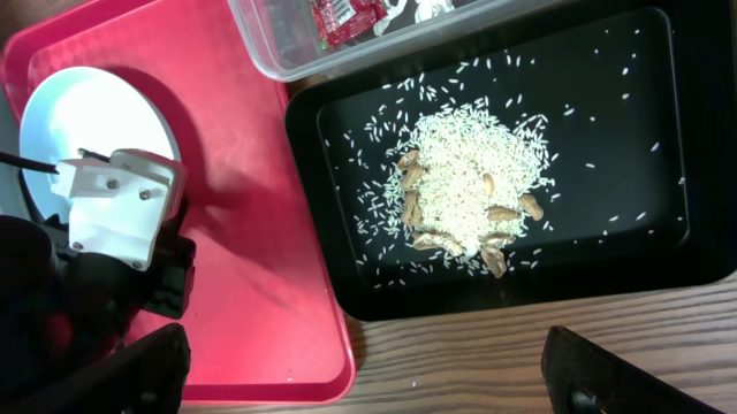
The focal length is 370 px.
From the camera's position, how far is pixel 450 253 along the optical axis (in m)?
0.305

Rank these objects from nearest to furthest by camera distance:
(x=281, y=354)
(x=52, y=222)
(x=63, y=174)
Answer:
1. (x=63, y=174)
2. (x=52, y=222)
3. (x=281, y=354)

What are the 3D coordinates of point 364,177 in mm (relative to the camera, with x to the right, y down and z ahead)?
(0, -24, 310)

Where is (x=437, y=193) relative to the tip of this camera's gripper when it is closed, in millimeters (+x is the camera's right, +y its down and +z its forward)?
(56, -45, 197)

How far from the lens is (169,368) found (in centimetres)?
8.6

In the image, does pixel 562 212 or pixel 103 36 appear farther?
pixel 103 36

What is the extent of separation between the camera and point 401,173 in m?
0.300

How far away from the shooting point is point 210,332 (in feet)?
1.300

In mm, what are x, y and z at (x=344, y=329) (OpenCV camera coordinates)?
(-18, 111, 336)

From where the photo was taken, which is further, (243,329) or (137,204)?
(243,329)

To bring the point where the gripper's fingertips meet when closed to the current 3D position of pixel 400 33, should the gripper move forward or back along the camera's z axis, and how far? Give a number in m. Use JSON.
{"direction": "forward", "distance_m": 0.088}

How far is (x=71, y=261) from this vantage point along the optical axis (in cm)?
24.5

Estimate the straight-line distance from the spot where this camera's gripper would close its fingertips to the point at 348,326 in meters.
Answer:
0.269

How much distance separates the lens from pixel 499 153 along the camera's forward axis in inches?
10.87

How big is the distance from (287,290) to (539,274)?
0.730 feet

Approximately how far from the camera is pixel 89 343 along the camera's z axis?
21.5cm

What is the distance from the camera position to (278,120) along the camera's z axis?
12.50 inches

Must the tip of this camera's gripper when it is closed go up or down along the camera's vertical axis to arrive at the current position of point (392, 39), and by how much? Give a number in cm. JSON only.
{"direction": "up", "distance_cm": 11.7}

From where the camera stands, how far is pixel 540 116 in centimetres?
26.5

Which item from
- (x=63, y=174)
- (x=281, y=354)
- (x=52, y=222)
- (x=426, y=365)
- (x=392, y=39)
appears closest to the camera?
(x=392, y=39)

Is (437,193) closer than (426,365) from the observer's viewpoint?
Yes

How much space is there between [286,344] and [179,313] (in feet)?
0.398

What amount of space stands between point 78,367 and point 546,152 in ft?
1.067

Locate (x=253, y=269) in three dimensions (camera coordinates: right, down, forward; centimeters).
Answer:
(-10.7, 6.1, 36.2)

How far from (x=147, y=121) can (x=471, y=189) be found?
298mm

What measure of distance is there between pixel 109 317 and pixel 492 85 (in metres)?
0.297

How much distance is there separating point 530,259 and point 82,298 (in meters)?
0.307
